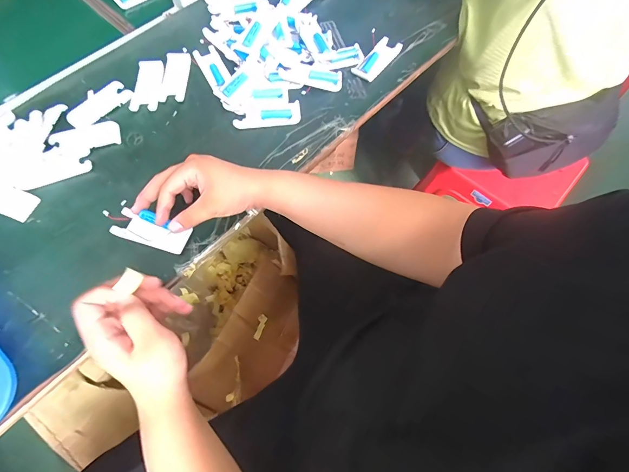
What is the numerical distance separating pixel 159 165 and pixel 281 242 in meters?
0.266

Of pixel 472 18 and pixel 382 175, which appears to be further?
pixel 382 175

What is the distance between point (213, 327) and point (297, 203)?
0.522 m

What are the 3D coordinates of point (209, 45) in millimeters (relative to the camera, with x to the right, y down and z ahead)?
(-184, -333, 572)

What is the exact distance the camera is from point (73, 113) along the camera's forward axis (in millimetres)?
521

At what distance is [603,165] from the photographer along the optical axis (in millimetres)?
1404

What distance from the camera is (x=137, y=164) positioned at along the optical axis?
497 mm

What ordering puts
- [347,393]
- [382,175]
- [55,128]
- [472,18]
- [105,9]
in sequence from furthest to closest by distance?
[382,175] > [105,9] > [472,18] > [55,128] > [347,393]

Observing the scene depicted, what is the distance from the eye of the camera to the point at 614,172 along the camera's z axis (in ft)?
4.587

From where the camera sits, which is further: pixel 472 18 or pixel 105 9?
pixel 105 9

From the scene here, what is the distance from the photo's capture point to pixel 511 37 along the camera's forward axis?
0.516 m

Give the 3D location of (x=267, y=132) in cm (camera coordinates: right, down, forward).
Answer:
(-7.3, -16.2, 51.4)

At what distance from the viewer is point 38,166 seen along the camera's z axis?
1.572ft

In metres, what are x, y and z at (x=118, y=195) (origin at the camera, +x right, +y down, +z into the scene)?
(-0.282, -0.058, 0.473)

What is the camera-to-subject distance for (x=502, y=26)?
1.750ft

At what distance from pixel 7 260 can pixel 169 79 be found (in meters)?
0.355

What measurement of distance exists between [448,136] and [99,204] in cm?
68.9

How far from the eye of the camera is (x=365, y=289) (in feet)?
2.100

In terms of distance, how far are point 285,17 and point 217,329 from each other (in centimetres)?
66.9

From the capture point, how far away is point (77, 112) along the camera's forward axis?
52.3 cm

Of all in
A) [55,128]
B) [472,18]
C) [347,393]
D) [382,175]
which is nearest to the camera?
[347,393]

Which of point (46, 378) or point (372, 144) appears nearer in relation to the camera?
point (46, 378)

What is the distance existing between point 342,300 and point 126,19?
689mm
